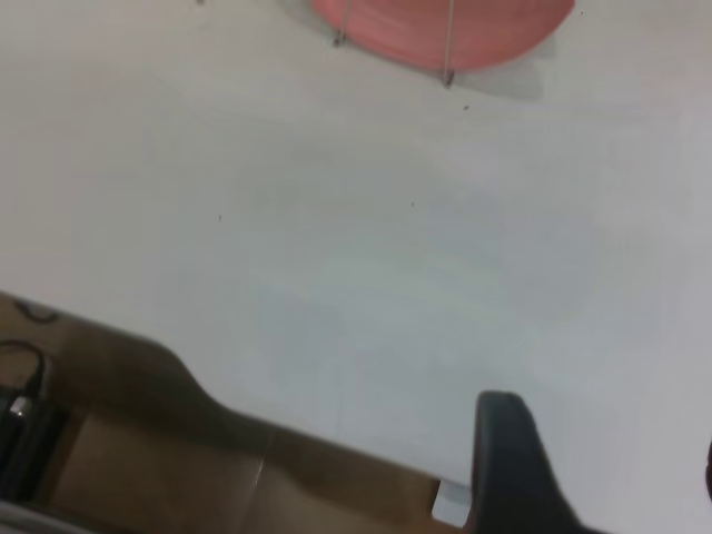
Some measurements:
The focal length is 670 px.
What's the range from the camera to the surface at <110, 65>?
It's roughly 48.1 cm from the lens.
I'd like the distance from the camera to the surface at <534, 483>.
9.3 cm from the camera.
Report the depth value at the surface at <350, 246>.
That's 44.1 cm.
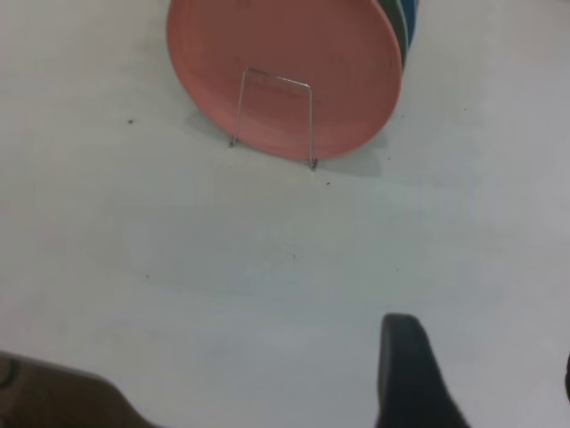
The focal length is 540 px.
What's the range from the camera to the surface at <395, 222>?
It's roughly 50.5 cm from the lens.
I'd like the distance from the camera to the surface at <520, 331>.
45.5 cm from the camera.
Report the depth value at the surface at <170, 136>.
That's 54.4 cm.
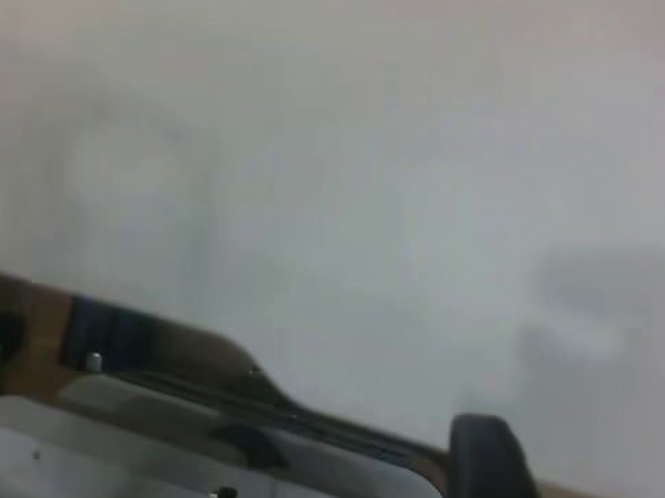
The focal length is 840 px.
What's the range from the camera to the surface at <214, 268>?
It's roughly 45.1 cm from the lens.
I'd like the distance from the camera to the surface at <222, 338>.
44.9 cm from the camera.
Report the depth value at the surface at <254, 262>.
That's 44.7 cm.
